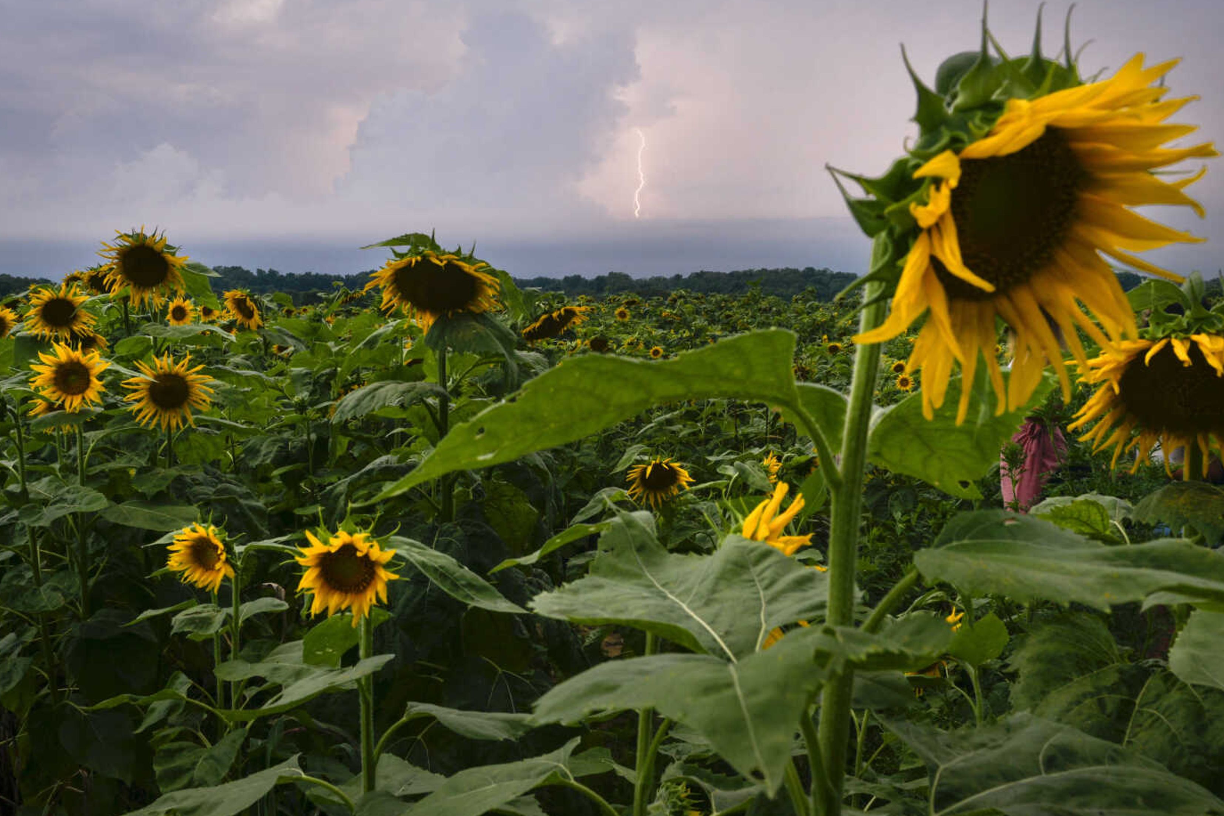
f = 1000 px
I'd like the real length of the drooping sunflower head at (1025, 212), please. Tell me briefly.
It's about 21.2 centimeters long.
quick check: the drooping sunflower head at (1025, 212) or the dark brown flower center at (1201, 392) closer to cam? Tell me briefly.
It looks like the drooping sunflower head is nearer.
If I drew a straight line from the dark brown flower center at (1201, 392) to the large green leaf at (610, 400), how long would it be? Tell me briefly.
62.2 centimeters
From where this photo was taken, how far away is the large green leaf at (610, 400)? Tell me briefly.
I'd say 48.1 centimeters.
